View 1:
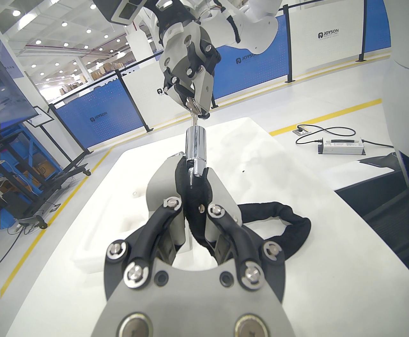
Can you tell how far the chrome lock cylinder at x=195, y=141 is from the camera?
Around 0.131 metres.

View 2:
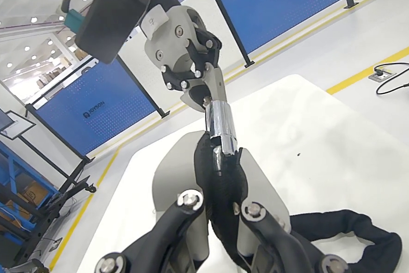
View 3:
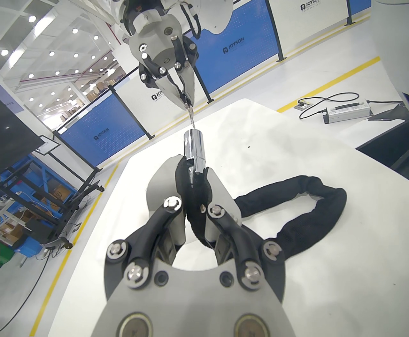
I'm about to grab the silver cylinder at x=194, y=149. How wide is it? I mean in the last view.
Something like 0.017 metres.

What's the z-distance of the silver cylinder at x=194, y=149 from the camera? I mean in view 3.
Roughly 0.129 metres.

